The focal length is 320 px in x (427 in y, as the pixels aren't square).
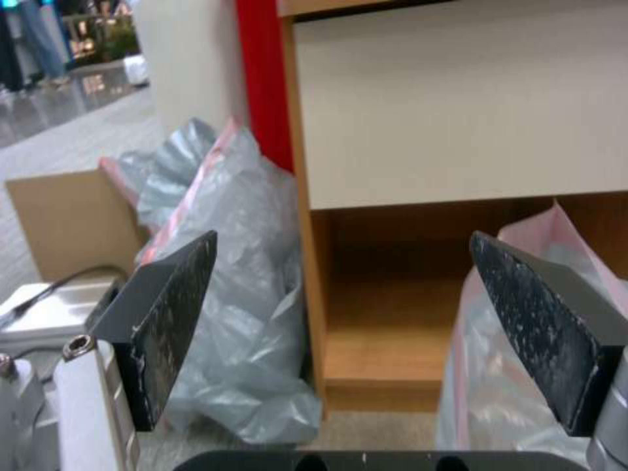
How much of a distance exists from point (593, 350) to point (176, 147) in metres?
0.767

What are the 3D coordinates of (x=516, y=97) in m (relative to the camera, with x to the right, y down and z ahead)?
(0.187, -0.095, 0.294)

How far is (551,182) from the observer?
321 millimetres

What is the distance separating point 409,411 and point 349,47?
1.291 feet

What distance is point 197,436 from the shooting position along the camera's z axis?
49.9 cm

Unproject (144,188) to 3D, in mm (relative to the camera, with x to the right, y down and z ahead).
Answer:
(-366, -74, 685)

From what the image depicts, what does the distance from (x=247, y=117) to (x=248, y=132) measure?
44.8 cm

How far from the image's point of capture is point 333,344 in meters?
0.505

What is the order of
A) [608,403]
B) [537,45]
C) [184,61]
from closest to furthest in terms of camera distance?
[608,403]
[537,45]
[184,61]

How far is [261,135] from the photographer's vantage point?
0.834 meters

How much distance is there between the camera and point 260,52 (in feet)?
2.515

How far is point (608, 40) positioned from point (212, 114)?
0.864 meters

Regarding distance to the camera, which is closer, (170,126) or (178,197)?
(178,197)

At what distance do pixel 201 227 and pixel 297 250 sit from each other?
0.144 m

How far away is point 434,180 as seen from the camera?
1.098 feet

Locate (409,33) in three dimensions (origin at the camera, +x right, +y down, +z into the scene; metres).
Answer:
(0.084, -0.134, 0.283)

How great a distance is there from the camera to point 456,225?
66.9 cm

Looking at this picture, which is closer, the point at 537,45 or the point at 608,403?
the point at 608,403

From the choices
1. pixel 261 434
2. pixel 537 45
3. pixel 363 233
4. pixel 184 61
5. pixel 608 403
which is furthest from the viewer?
pixel 184 61

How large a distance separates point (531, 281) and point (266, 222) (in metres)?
0.397

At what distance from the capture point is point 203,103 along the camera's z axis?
91.5 centimetres

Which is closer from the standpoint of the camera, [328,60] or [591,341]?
[591,341]

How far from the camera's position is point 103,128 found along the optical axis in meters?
2.301
